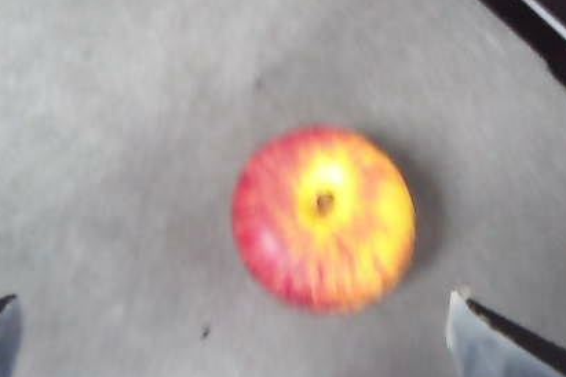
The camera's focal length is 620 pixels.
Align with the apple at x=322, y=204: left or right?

right

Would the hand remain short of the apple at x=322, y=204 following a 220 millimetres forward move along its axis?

no

